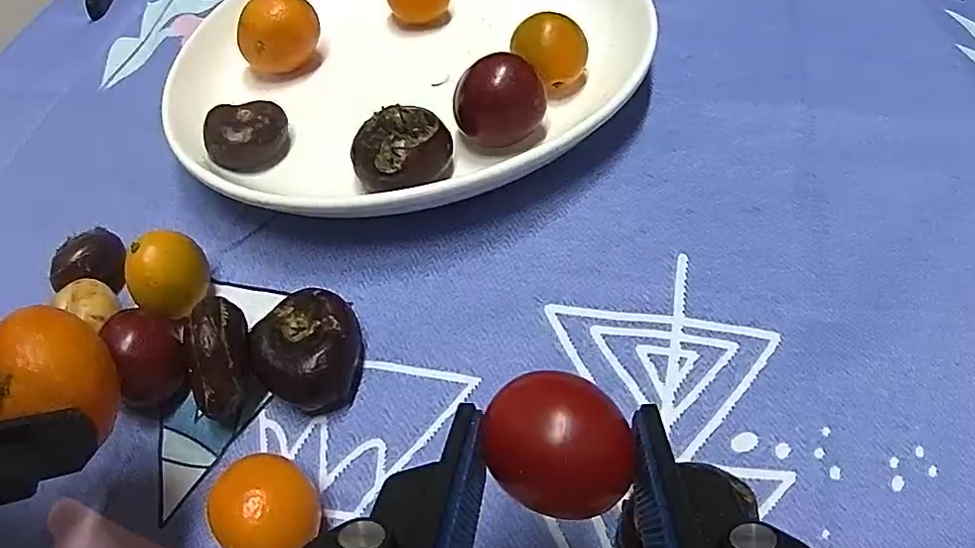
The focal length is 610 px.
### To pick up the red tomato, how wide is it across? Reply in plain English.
Looks like 31 mm.

